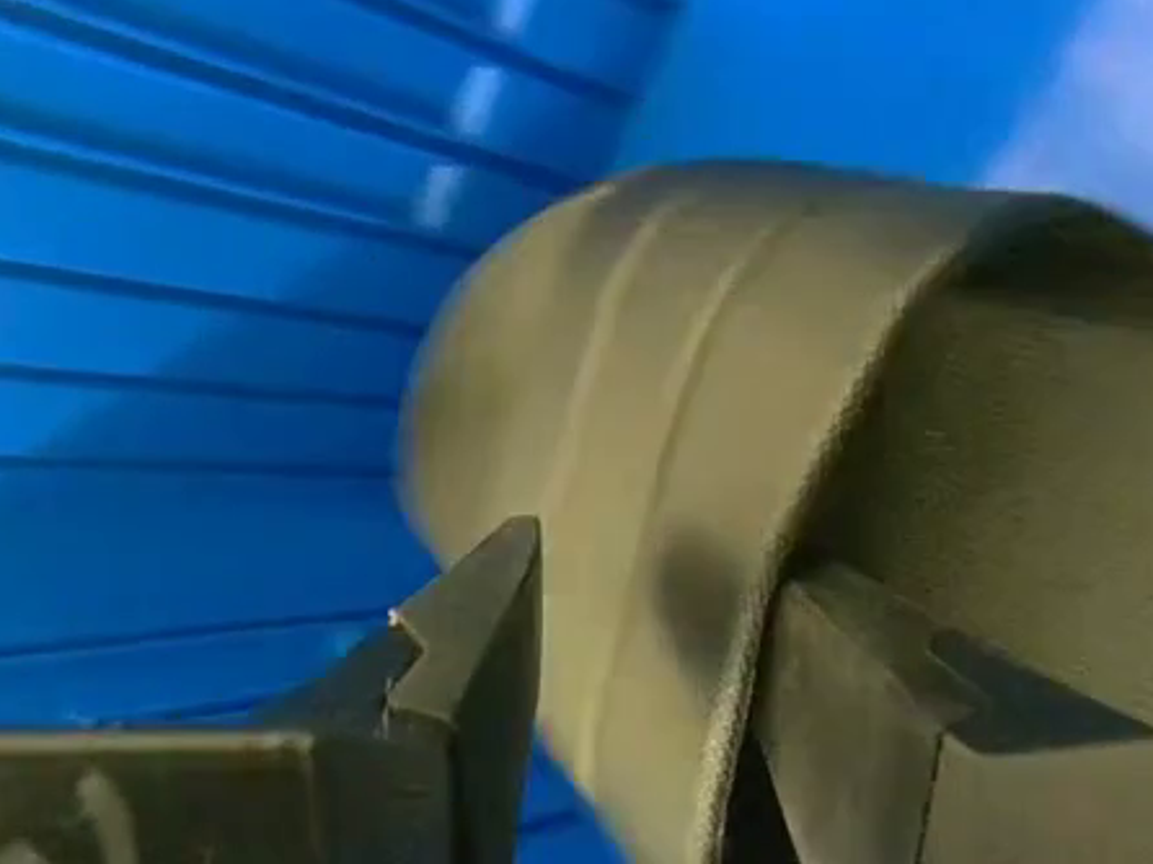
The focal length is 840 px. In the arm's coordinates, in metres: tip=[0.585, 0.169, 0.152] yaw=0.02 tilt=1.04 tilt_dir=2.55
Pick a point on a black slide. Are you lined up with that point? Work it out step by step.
Black slide: at (670, 632)
Where the gripper would land if it went straight down: (637, 553)
Error right in the picture ≈ 0.007 m
Error up in the picture ≈ -0.009 m
Picture right, in the arm's axes = (cos(yaw), sin(yaw)) = (cos(0.02), sin(0.02)) = (1.000, 0.020)
Picture up, in the arm's axes = (-sin(yaw), cos(yaw)) = (-0.020, 1.000)
Move = error right × picture right + error up × picture up = 0.007 × (1.000, 0.020) + (-0.009) × (-0.020, 1.000) = (0.007, -0.009) m
New position = tip + move = (0.585, 0.169) + (0.007, -0.009) = (0.592, 0.160) m
Length of the move = √(0.007² + (-0.009)²) = 0.011 m
Lined up (within 0.02 m)? 0.011 < 0.02, so yes
